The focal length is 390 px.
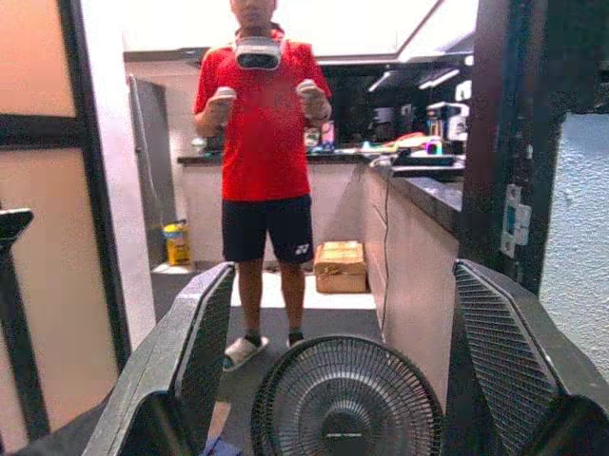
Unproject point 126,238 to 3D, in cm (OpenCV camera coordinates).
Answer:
(-59.8, 5.0, 128.6)

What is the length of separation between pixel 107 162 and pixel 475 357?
4.276 feet

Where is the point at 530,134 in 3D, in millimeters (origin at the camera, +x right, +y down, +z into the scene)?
(194, -77, 331)

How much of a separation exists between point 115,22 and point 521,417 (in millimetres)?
1498

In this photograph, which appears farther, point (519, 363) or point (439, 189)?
point (439, 189)

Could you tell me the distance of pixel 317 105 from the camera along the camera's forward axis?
1218mm

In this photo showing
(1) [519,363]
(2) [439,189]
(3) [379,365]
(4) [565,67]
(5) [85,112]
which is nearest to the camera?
(1) [519,363]

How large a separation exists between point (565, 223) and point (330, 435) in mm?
511

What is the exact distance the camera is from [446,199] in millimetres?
752

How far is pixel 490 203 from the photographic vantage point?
39.3 centimetres

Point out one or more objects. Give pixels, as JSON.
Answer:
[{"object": "person", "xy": [262, 161]}]

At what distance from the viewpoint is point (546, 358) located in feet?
0.235

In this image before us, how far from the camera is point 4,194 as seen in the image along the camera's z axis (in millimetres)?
909

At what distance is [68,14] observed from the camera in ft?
3.450

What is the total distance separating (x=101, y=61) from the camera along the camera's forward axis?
1.179m

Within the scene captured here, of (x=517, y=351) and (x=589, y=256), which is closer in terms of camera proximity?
(x=517, y=351)

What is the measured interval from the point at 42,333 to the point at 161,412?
1177 mm

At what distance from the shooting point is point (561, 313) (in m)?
0.357
